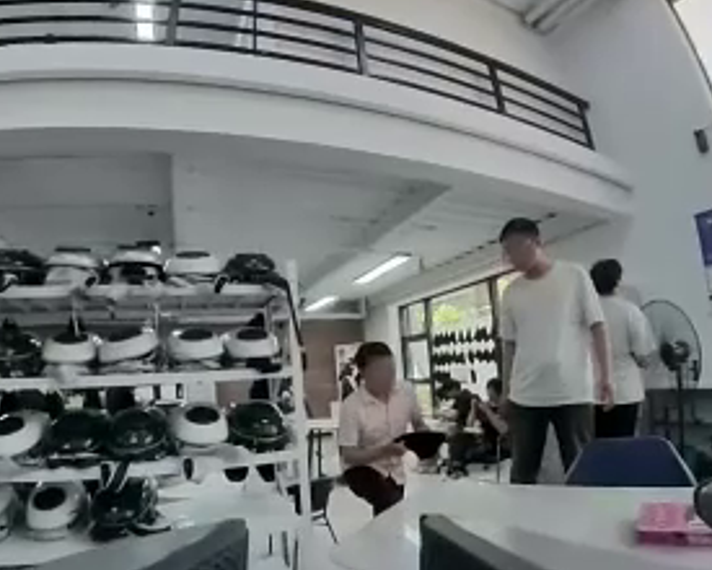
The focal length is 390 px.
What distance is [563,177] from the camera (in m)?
3.160

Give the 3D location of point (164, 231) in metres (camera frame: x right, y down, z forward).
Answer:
(-1.947, -0.573, 3.745)

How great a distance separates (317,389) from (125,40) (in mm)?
5919

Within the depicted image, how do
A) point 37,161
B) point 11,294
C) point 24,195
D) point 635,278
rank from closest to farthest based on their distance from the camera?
1. point 11,294
2. point 37,161
3. point 24,195
4. point 635,278

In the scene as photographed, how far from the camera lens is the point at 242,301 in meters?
2.321

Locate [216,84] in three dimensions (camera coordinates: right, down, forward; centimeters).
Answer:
(-75.6, -112.7, 199.5)

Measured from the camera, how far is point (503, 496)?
1065mm

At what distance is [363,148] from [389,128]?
270 mm

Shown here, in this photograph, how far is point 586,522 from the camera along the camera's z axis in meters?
0.791

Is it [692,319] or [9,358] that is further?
[692,319]

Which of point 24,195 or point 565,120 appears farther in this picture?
point 565,120

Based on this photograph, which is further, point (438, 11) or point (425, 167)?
point (438, 11)

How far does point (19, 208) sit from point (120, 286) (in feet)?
7.502

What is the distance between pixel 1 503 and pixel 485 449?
4.102m

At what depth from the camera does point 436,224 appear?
4416mm

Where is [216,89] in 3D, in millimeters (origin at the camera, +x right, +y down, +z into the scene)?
(-760, -1104, 2011)

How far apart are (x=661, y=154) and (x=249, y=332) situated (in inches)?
159.97

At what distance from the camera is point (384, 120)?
2436 mm

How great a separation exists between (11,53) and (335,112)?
1.848 metres

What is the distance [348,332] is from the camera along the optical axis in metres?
7.192

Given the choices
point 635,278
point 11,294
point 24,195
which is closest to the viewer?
point 11,294

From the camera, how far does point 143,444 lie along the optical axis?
5.405ft

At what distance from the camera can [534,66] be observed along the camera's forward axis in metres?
4.024
